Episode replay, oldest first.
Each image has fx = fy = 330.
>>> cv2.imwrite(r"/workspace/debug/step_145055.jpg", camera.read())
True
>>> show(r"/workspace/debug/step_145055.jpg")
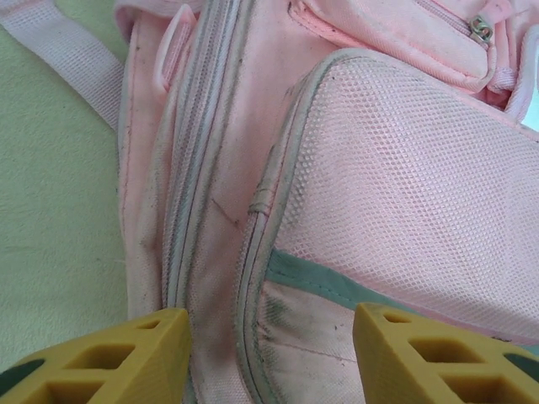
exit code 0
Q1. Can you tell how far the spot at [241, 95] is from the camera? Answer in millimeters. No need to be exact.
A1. I'd estimate 112 mm.

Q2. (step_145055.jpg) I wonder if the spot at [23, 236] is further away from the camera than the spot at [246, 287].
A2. yes

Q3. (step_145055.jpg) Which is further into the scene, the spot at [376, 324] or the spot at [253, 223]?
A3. It's the spot at [253, 223].

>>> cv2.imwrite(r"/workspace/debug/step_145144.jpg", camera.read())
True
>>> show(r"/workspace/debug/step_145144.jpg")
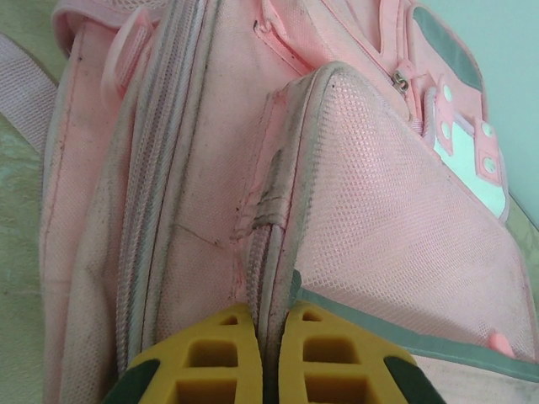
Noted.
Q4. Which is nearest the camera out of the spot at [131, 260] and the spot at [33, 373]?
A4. Looks like the spot at [131, 260].

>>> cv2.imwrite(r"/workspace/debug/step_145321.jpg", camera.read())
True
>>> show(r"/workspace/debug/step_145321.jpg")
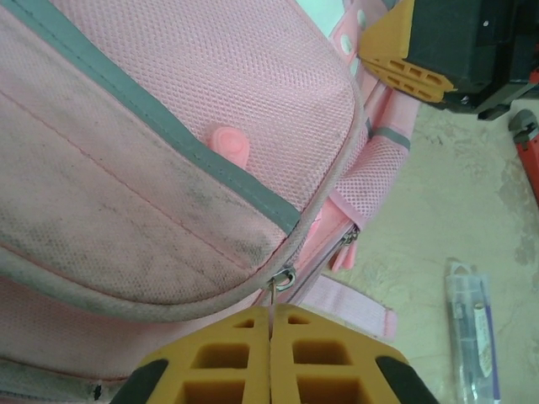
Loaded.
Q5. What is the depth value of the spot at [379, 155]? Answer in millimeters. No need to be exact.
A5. About 247 mm.

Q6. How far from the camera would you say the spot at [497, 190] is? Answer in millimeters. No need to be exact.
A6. 430 mm from the camera.

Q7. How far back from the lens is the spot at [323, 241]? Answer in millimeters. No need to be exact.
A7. The camera is 227 mm from the spot at [323, 241].

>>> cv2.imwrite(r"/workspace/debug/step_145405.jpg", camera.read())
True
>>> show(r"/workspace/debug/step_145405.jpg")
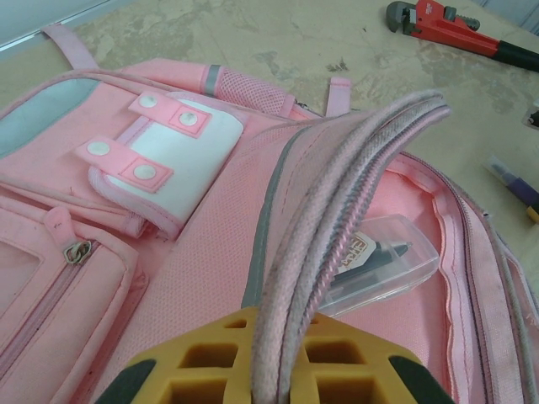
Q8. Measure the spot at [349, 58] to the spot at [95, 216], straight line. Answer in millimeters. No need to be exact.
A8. I'd say 376 mm.

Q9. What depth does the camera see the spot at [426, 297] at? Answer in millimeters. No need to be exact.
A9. 180 mm or so.

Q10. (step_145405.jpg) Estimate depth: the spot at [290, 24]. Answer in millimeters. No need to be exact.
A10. Maybe 457 mm.

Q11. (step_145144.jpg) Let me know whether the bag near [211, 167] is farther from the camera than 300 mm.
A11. no

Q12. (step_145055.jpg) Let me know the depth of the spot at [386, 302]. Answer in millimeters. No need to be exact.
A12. About 112 mm from the camera.

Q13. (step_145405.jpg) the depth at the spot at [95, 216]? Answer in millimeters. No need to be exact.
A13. Maybe 210 mm.

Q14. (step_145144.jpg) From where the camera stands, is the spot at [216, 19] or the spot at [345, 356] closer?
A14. The spot at [345, 356].

